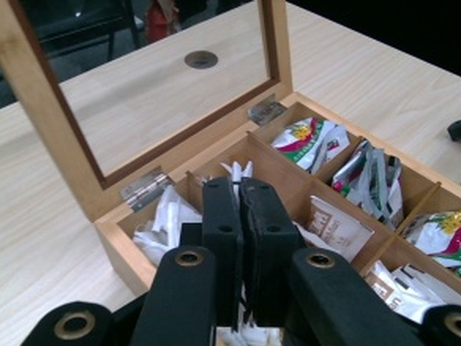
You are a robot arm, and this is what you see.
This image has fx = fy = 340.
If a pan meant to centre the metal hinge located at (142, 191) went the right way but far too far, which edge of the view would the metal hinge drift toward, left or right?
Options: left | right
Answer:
right
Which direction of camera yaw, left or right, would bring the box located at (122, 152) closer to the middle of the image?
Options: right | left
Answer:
left
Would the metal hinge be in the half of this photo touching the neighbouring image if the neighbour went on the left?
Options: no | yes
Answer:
yes
